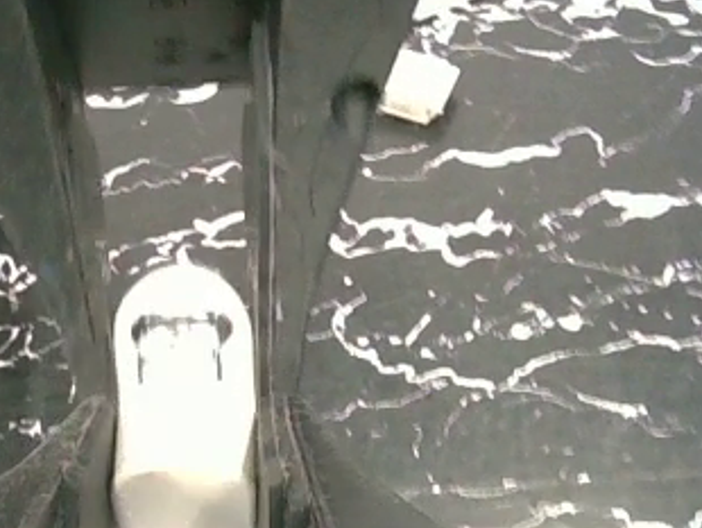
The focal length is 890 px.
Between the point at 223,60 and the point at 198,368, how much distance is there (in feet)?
0.20

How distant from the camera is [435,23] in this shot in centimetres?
49.1

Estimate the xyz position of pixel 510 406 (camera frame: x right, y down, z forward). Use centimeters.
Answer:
(6.7, 6.1, 38.9)

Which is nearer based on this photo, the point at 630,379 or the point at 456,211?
the point at 630,379

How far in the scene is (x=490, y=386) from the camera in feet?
1.29

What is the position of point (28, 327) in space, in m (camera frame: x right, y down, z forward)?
(-0.162, 0.032, 0.431)

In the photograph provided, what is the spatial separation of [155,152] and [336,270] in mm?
124

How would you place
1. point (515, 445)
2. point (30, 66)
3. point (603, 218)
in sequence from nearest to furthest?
1. point (30, 66)
2. point (515, 445)
3. point (603, 218)

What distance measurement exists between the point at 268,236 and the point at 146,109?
0.36 m

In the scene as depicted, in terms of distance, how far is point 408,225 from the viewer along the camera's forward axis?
0.43 metres

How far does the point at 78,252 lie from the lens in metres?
0.15

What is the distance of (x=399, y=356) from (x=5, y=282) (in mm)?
207

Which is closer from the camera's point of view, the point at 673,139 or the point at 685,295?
the point at 685,295

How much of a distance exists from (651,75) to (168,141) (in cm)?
24.5

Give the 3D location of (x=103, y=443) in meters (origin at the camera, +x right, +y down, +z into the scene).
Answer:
(-0.034, 0.025, 0.119)

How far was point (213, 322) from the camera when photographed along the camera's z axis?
16.9cm

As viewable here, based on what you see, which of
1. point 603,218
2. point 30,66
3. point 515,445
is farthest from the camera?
point 603,218

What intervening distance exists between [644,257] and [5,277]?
1.019 feet

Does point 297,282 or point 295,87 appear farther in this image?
point 297,282

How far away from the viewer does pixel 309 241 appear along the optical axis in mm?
153

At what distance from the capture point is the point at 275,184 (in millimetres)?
145

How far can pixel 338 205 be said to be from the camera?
0.15 m

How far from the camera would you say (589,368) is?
394mm
